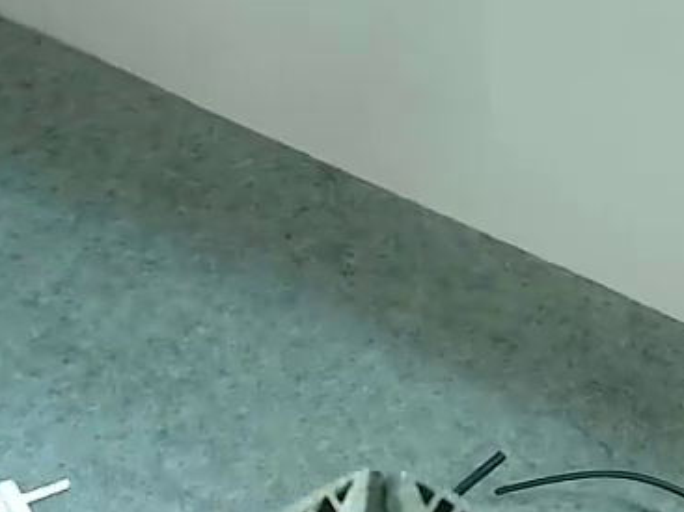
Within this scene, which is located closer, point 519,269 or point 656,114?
point 656,114

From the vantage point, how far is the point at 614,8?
0.387 meters

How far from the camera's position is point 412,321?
47.9 centimetres

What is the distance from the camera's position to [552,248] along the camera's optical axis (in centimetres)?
50.0

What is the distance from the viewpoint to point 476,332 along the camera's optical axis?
478mm

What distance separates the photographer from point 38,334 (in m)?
0.454

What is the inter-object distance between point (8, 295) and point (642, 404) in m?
0.347

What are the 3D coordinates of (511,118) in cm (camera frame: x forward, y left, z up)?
(45.7, -9.2, 7.5)

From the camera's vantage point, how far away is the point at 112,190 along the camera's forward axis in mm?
525

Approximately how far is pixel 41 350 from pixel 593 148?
303 mm

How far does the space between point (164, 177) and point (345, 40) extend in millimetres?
141

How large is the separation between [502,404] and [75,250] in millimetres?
251

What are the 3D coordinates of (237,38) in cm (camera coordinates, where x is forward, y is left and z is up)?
(52.7, 6.1, 12.9)

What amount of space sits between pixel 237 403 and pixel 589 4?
0.260 meters

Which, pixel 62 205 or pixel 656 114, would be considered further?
pixel 62 205

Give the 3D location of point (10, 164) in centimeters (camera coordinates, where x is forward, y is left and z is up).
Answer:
(53.2, 19.3, 5.2)

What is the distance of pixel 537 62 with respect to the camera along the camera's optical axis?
42.8cm

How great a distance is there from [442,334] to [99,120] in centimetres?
26.0

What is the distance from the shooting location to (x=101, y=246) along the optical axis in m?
0.496

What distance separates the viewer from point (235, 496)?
40.1 cm
